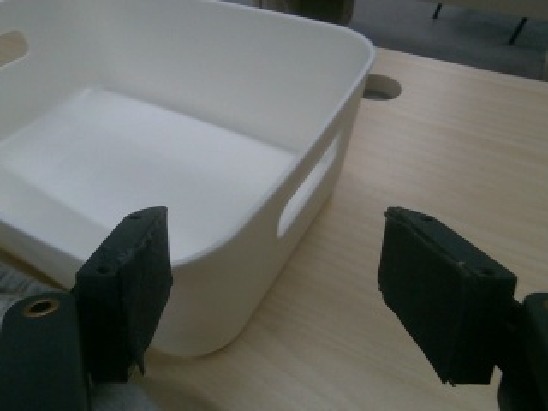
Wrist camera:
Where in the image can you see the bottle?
I can't answer that: there isn't a bottle in the photo.
